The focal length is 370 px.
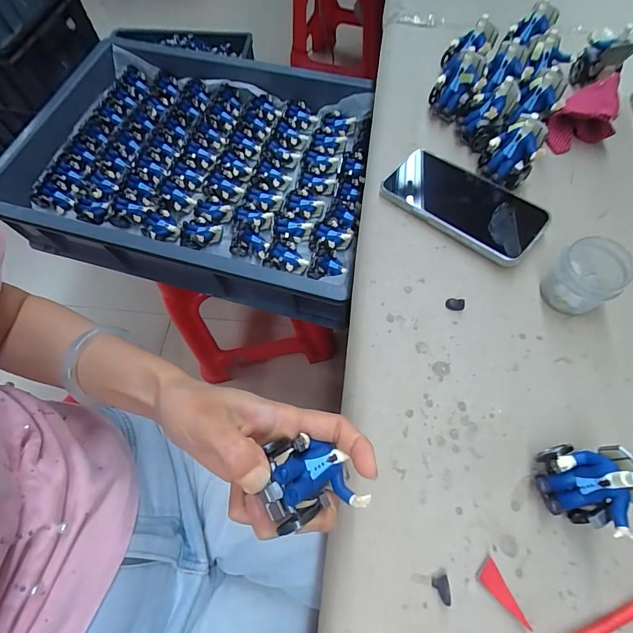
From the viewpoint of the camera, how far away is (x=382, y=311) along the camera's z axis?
0.33 meters

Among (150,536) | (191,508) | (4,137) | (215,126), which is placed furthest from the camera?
(4,137)

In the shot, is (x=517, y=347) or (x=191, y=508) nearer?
(x=517, y=347)

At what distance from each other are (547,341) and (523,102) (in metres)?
0.26

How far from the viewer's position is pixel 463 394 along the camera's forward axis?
11.81 inches

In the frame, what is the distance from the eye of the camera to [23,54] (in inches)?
44.58

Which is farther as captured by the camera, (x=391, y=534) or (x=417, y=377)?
(x=417, y=377)

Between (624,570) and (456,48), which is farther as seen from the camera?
(456,48)

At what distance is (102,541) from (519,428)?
340 millimetres

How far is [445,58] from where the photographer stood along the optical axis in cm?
46.2

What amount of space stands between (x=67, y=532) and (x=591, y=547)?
38.0cm

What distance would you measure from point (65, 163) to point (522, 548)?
2.792 ft

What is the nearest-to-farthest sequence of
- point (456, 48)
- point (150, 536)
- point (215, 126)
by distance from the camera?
1. point (150, 536)
2. point (456, 48)
3. point (215, 126)

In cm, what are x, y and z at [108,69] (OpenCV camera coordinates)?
(-44.2, -52.4, 82.0)

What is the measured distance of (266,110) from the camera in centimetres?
71.8

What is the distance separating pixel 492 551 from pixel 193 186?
638 millimetres

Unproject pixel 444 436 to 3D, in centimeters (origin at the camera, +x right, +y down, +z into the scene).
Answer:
(10.1, 9.5, 28.6)

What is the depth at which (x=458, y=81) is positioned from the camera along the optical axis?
41.2cm

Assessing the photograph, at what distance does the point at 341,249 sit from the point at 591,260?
0.34 metres

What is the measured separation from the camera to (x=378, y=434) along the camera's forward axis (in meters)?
0.29

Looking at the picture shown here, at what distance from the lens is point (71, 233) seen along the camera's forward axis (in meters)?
0.56

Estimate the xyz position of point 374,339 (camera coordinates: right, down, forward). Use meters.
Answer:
(0.051, 0.021, 0.321)

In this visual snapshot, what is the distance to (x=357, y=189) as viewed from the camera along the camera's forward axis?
2.060 ft
